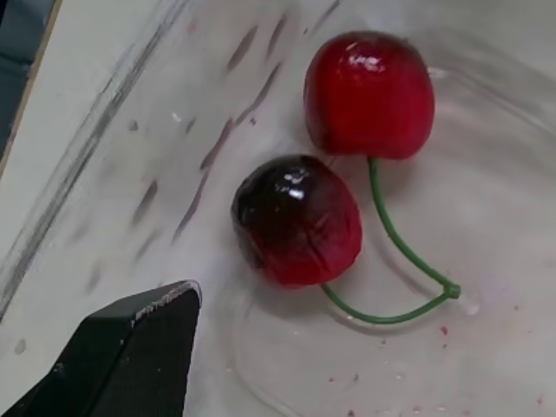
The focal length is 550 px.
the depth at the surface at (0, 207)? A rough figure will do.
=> 16 centimeters
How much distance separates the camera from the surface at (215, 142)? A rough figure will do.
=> 15 centimeters
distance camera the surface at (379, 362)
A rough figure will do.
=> 14 centimeters
